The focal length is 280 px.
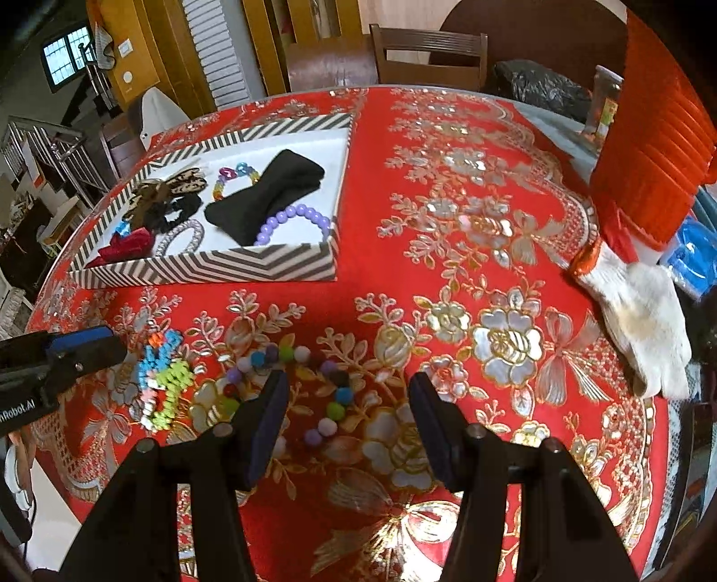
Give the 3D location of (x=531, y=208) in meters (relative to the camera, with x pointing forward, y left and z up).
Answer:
(0.201, -0.171, 0.091)

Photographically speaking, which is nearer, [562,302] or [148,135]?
[562,302]

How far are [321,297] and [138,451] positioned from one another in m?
0.136

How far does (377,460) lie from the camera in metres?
0.119

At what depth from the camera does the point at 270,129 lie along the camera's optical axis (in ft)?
0.928

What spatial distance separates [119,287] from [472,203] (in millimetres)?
354

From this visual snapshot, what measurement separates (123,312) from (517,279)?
33.0 centimetres

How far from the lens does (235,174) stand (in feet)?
0.891

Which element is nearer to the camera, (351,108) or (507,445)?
(507,445)

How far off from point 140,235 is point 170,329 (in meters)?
0.132

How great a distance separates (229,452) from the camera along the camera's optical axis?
68mm

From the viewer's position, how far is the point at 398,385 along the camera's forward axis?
139 millimetres

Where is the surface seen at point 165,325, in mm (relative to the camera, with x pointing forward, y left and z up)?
(179, 140, -15)

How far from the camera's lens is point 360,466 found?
0.119 m

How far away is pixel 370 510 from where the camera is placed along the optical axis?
106 millimetres

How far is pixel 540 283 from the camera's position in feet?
0.524

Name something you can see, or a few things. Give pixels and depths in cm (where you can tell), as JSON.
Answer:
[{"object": "pom-pom bracelet", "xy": [287, 385]}, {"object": "orange ribbed container", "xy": [654, 134]}, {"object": "striped tray", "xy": [215, 269], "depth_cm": 17.5}, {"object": "white glove", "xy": [637, 309]}, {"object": "multicoloured coil band", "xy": [164, 381]}, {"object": "purple bead bracelet", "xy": [291, 220]}]

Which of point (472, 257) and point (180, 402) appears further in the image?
point (472, 257)
